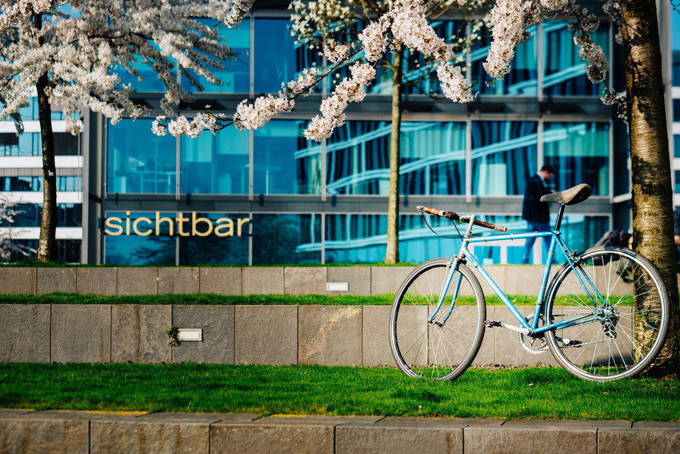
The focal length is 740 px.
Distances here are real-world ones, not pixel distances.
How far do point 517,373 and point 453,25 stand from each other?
17.7 m

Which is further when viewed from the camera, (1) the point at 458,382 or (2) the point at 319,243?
(2) the point at 319,243

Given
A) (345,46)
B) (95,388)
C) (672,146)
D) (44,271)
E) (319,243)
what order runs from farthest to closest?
(319,243) → (672,146) → (44,271) → (345,46) → (95,388)

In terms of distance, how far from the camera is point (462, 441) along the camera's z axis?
12.8 ft

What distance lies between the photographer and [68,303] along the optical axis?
7578 millimetres

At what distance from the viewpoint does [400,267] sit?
13.8 metres

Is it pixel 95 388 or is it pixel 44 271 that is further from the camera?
pixel 44 271

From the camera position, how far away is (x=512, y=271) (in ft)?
43.1

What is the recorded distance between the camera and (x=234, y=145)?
21.5 m

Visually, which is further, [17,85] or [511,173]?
[511,173]

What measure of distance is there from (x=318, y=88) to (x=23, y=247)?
10.8 meters

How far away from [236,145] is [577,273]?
1734 centimetres

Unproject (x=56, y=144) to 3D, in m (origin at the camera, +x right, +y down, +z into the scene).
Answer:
(-8.66, -2.52, 22.58)

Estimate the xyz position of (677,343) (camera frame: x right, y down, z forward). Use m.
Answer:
(2.41, 0.83, 5.29)

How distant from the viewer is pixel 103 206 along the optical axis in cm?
2098

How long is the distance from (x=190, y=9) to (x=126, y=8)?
5.21 ft

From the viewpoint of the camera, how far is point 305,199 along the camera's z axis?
2134 cm

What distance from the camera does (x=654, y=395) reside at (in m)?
4.65

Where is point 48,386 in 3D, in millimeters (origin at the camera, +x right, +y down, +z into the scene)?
(-2060, 1125, 5223)

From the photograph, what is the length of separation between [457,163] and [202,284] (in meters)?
10.3

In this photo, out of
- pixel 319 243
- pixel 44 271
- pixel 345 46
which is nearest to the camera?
pixel 345 46

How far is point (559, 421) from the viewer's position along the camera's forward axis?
408cm

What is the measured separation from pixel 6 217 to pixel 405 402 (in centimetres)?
2183
